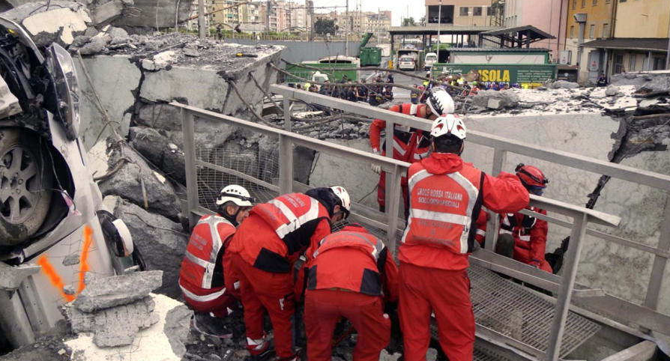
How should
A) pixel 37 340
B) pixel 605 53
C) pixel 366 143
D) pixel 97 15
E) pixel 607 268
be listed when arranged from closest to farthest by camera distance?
pixel 37 340
pixel 607 268
pixel 366 143
pixel 97 15
pixel 605 53

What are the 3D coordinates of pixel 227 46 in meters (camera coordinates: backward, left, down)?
(-7.42, 1.45, -1.82)

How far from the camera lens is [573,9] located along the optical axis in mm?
35540

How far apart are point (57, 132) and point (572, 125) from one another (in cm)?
440

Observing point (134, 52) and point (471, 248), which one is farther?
point (134, 52)

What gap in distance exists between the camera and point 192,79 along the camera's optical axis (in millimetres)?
6121

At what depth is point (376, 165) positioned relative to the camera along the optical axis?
141 inches

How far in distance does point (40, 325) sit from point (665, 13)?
78.1 feet

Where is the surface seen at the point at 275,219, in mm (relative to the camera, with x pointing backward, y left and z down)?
(-3503, 379, 245)

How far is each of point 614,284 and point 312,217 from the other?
10.5 feet

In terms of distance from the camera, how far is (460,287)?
3178 millimetres

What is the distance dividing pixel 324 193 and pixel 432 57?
112 ft

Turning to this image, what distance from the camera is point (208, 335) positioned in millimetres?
3985

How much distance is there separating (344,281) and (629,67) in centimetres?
2454

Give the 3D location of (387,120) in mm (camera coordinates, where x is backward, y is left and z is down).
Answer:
(-4281, -413, -465)

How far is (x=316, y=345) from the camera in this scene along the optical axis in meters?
3.55

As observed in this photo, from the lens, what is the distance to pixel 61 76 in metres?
3.07

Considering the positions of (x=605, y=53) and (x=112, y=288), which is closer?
(x=112, y=288)

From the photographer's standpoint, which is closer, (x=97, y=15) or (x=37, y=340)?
(x=37, y=340)

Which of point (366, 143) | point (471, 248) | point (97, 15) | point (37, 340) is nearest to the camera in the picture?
point (37, 340)

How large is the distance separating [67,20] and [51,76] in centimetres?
394

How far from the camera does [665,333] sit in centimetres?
322

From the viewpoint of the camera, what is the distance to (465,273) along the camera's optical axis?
3301 millimetres
